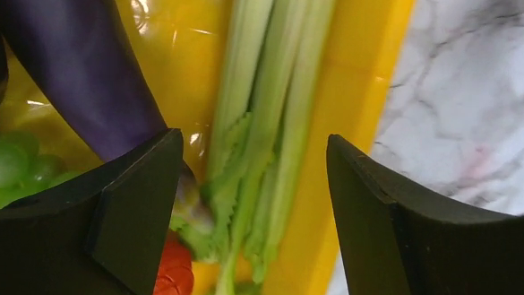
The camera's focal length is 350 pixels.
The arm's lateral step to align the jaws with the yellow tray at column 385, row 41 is 6 cm right.
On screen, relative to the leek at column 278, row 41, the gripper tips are lower.
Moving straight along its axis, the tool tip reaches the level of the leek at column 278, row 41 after 5 cm.
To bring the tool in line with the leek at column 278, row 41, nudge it right.
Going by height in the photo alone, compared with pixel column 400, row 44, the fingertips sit lower.
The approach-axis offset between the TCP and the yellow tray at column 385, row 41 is 4 cm.
